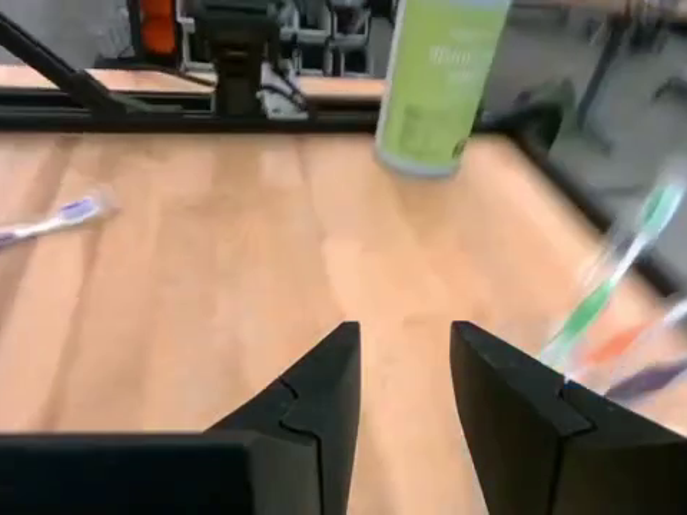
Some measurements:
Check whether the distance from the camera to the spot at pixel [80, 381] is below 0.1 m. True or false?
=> false
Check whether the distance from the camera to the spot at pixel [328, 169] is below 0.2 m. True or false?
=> false
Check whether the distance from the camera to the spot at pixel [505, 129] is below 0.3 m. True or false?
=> false
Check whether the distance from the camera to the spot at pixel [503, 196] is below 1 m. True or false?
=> true
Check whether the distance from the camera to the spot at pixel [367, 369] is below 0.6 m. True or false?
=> true
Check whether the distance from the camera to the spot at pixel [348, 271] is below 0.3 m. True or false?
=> false
